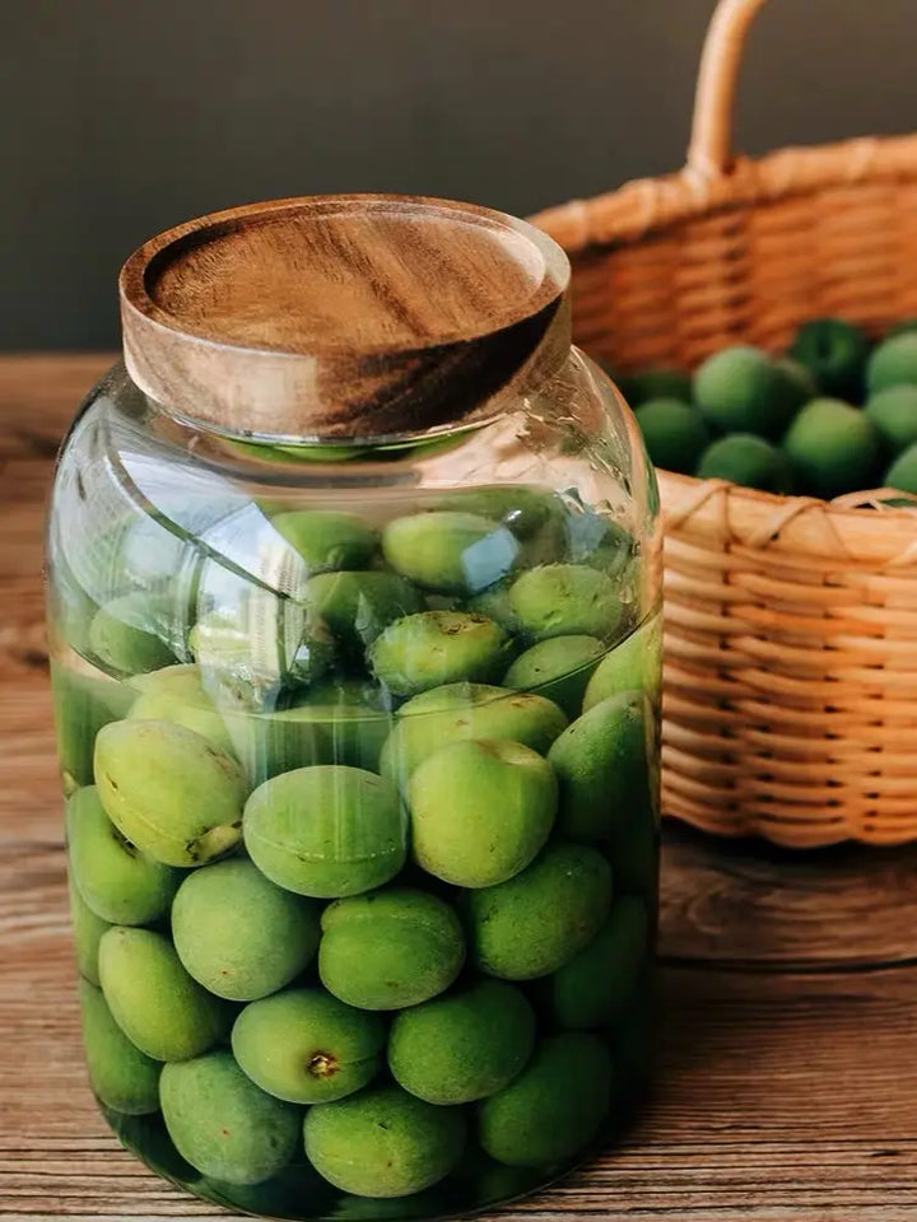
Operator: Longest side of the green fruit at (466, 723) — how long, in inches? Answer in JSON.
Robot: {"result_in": 1.6}
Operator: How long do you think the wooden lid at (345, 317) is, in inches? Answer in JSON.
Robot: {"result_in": 4.2}
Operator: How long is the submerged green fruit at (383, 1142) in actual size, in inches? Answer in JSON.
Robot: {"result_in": 1.6}
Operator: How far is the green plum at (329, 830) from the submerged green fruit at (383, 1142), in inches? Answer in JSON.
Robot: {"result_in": 3.3}
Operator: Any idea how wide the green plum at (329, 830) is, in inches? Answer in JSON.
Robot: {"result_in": 1.3}
